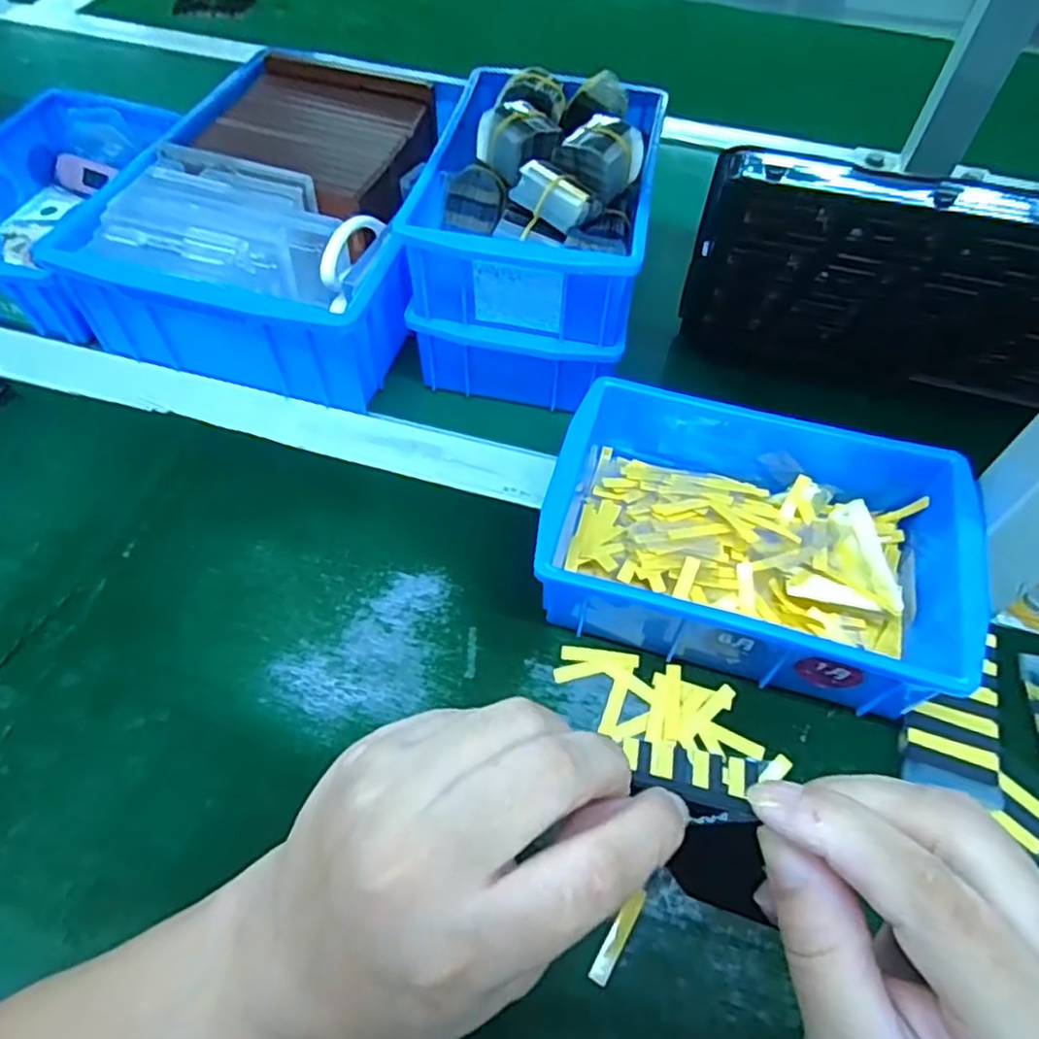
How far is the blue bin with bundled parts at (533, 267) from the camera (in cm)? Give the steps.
Opposite edges: (507, 70), (465, 324)
Physical size ≈ 15.8 cm
Size in pixels = √((507 - 465)² + (324 - 70)²) = 257 px
Focal length ≈ 710 px
Distance = focal length · physical size / size in pixels = 710 · 15.8 / 257 = 43.6 cm
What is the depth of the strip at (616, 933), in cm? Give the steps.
Opposite edges: (641, 891), (594, 984)
Physical size ≈ 4.3 cm
Size in pixels = √((641 - 594)² + (984 - 891)²) = 104 px
Distance = focal length · physical size / size in pixels = 710 · 4.3 / 104 = 29.4 cm
